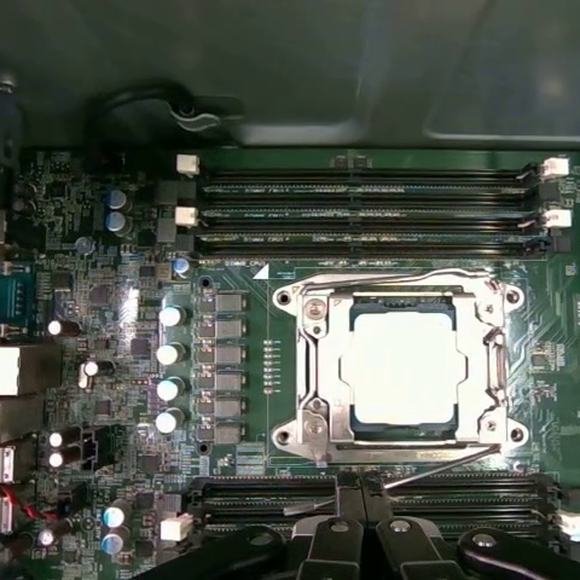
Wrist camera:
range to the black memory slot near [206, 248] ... 0.191 meters
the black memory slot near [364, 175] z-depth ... 0.198 meters
